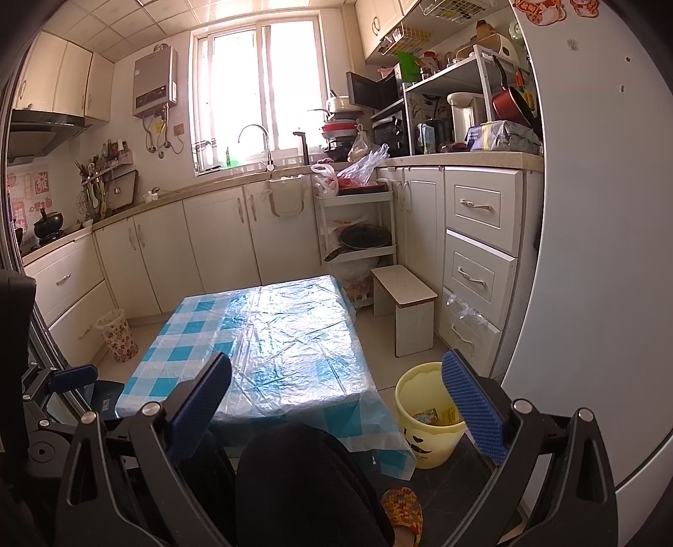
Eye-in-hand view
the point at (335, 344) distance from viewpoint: 19.0 in.
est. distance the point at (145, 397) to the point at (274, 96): 80.5 in.
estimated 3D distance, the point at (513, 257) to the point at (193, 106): 86.2 in.
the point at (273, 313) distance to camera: 24.5 in.
